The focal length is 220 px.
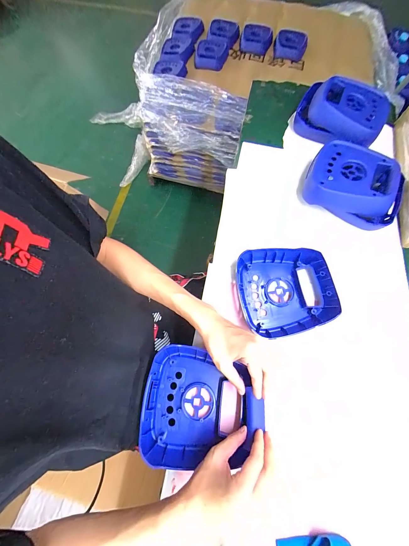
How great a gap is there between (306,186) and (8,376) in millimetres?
577

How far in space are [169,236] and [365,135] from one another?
1062mm

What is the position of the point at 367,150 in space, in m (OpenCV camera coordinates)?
(0.361, -0.271, 0.492)

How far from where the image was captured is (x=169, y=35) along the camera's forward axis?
53.30 inches

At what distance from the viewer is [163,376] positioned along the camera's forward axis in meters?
0.385

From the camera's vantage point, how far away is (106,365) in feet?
1.013

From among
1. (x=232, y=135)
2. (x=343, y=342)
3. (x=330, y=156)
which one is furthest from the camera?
(x=232, y=135)

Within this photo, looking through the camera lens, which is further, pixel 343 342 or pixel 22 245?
pixel 343 342

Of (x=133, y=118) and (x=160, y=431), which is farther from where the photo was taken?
(x=133, y=118)

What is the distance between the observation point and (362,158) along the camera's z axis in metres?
0.484

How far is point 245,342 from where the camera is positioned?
316 millimetres

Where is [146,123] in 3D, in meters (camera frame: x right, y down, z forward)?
(-0.277, -0.715, 1.056)

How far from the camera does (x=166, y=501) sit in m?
0.286

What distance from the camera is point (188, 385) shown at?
379mm

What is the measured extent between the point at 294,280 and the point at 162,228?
109.6 centimetres

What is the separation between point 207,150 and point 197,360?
1.062m

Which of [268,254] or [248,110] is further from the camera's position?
[248,110]

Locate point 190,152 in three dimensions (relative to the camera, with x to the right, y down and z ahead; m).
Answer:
(-0.071, -0.630, 1.154)

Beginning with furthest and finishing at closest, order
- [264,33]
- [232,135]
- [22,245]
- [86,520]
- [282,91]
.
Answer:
[264,33] > [232,135] > [282,91] > [86,520] > [22,245]

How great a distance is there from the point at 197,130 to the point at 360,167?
2.674 ft

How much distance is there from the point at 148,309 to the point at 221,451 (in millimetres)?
272

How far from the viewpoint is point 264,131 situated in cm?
62.0

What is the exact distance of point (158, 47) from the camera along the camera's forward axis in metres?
1.182
